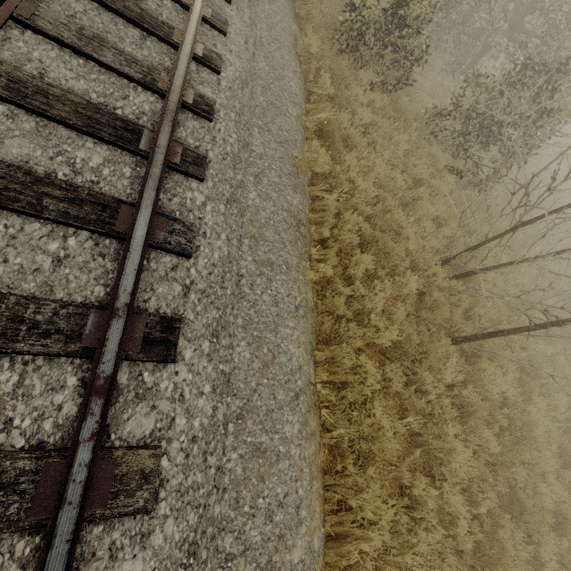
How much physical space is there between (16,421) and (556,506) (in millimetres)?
8512

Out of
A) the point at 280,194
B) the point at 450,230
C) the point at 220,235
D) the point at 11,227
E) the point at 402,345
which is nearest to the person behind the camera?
the point at 11,227

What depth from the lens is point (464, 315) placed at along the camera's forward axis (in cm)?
660

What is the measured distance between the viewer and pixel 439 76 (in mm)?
13398

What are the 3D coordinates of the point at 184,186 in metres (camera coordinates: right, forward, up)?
(-1.08, 3.05, 1.05)

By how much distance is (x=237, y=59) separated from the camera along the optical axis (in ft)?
14.6

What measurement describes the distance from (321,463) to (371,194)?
4.57m

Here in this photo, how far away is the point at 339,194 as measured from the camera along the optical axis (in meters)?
4.92

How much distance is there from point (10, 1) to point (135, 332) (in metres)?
3.35

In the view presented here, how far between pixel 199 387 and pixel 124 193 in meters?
1.92

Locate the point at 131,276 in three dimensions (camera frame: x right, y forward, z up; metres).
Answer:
(-1.20, 2.22, 0.07)

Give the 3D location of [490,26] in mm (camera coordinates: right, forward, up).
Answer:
(7900, 11016, 10000)

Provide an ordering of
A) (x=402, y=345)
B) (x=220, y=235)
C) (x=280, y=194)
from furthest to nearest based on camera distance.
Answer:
(x=402, y=345)
(x=280, y=194)
(x=220, y=235)

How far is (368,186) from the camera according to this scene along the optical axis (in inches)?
233

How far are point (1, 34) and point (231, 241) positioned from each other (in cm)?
273

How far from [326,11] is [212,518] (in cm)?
1114

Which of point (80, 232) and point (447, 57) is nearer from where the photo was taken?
point (80, 232)

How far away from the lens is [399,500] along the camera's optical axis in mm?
3641

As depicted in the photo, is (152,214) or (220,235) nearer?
(152,214)

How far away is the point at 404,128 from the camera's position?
780 centimetres

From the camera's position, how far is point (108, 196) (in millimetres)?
2527

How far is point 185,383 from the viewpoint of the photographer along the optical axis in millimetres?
2369

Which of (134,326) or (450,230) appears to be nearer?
(134,326)
